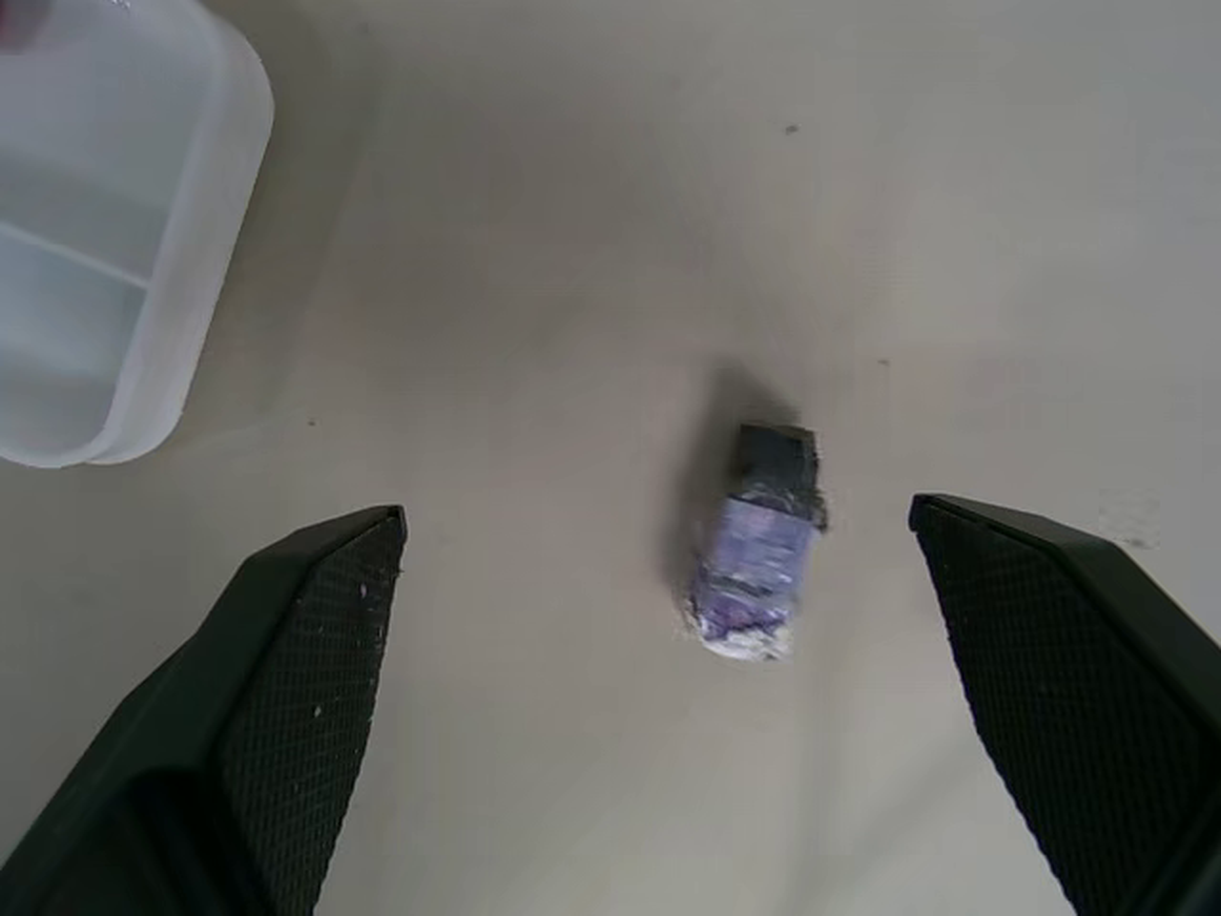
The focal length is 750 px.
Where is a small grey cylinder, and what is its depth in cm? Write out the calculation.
Pixel: (754, 552)
Opposite edges: (727, 655), (797, 427)
Apparent size = √((797 - 727)² + (655 - 427)²) = 239 px
True size ≈ 4.5 cm
Distance from the camera = focal length × true size / apparent size = 750 × 4.5 / 239 = 14.1 cm
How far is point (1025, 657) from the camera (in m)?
0.078
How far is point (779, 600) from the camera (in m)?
0.138
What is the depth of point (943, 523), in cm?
9.6
